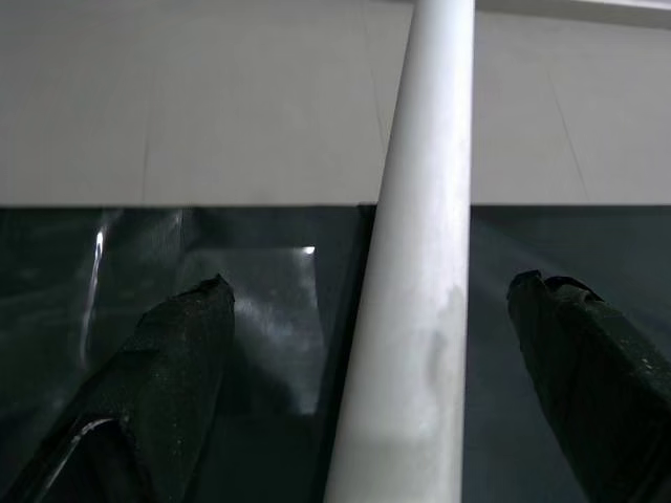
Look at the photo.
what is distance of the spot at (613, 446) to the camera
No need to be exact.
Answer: Around 0.07 m.
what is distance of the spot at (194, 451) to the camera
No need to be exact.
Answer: Around 0.08 m.
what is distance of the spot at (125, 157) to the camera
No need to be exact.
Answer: Around 0.85 m.
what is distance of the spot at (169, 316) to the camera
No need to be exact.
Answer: Around 0.08 m.
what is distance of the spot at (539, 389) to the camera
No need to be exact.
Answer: Around 0.09 m.
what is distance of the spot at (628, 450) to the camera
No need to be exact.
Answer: Around 0.06 m.
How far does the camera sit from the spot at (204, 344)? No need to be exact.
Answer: Around 0.08 m.
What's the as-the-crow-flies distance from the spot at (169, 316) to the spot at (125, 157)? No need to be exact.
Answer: Around 0.88 m.
